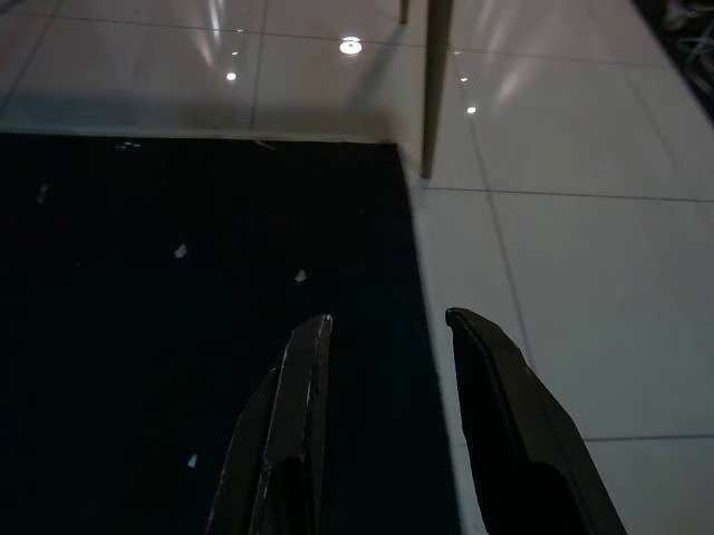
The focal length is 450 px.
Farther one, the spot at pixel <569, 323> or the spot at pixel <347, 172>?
spot at pixel <347, 172>
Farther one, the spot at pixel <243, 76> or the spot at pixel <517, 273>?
spot at pixel <243, 76>
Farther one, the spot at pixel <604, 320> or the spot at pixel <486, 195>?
spot at pixel <486, 195>
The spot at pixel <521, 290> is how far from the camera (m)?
0.884
